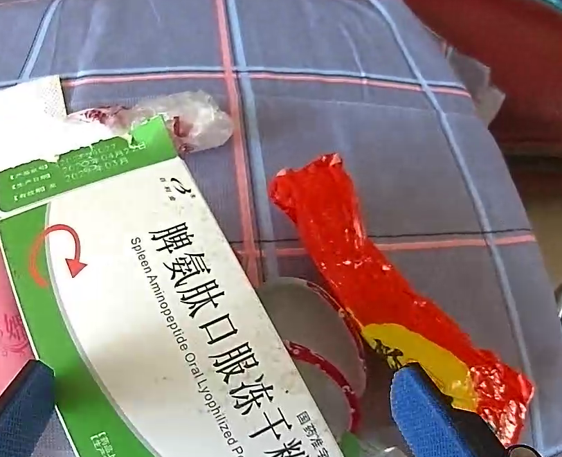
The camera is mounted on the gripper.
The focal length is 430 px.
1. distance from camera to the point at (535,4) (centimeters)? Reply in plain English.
From where the picture was taken, the point at (535,4) is about 70.7 cm away.
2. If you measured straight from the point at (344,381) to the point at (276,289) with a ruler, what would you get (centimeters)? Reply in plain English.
The actual distance between the point at (344,381) and the point at (276,289) is close to 5.1 cm.
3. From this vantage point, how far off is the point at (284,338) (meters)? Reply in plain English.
The camera is separated from the point at (284,338) by 0.177 m.
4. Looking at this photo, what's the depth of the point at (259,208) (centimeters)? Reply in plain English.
The point at (259,208) lies at roughly 25.3 cm from the camera.
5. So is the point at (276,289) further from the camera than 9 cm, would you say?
yes
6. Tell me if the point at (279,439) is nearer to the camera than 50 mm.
no
